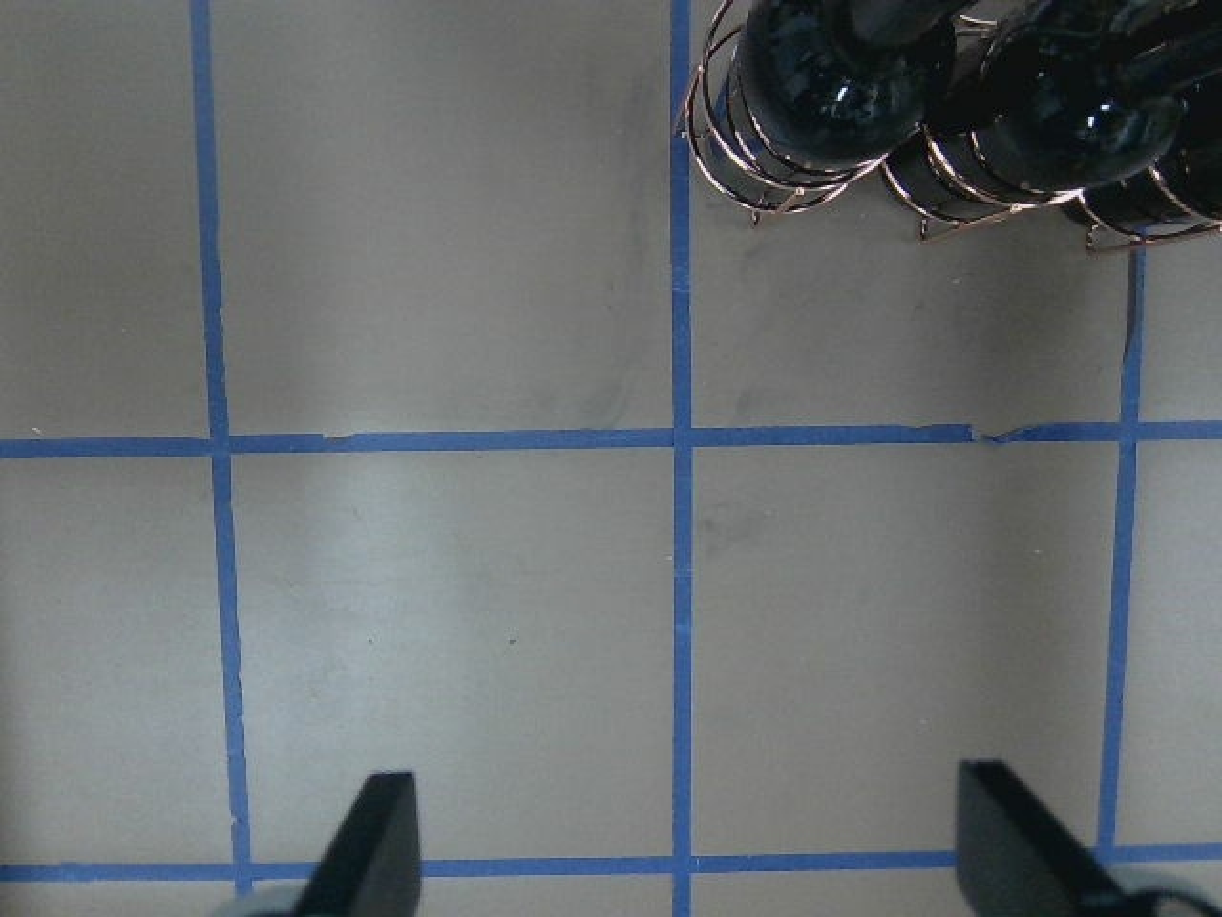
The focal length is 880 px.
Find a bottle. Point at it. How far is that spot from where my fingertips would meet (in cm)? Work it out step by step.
Where the fingertips would meet: at (682, 785), depth ≈ 16.0 cm
Bottle: at (1066, 106), depth ≈ 29.0 cm
Forward = object depth - fingertip depth = 29.0 - 16.0 = 13.0 cm
Right of the fingertips ≈ 13.6 cm
Down from the fingertips ≈ -17.4 cm
Total distance = √(forward² + right² + down²) = √(13.0² + 13.6² + (-17.4)²) = 25.6 cm
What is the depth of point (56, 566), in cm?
47.1
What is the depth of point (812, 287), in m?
0.46
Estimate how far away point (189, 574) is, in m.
0.47
